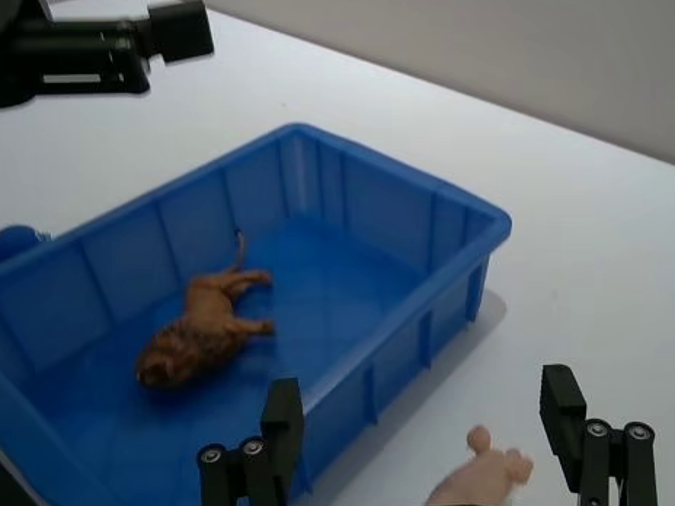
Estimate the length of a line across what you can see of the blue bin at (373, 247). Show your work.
True size: about 24.9 cm
Opposite edges: (6, 454), (474, 196)
Size in the image = sqrt((474 - 6)^2 + (454 - 196)^2) = 534 px
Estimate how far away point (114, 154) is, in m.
0.492
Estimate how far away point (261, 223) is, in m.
0.401
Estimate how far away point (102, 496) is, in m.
0.194
